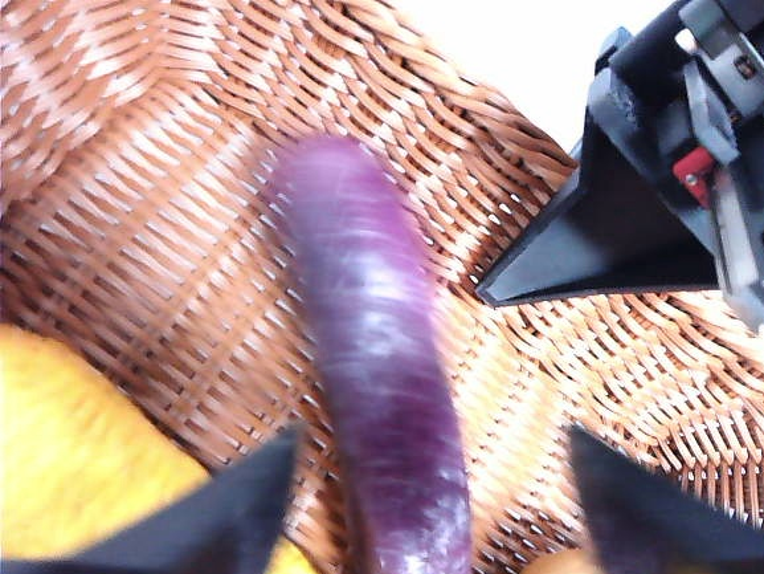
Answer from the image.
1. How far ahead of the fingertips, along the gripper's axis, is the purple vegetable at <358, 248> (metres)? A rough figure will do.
That'd be 0.05 m.
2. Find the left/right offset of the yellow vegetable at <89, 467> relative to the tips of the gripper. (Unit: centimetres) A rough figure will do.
About 7 cm to the left.
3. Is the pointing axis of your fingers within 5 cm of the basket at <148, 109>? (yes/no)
no
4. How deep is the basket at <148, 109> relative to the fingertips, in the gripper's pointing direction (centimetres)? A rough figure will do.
About 8 cm along the axis.
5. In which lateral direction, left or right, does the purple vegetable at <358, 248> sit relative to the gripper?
Looks like left.
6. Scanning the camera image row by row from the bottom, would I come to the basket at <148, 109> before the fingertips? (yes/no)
No.
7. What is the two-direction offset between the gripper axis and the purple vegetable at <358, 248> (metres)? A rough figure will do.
It's 0.02 m to the left and 0.03 m up.
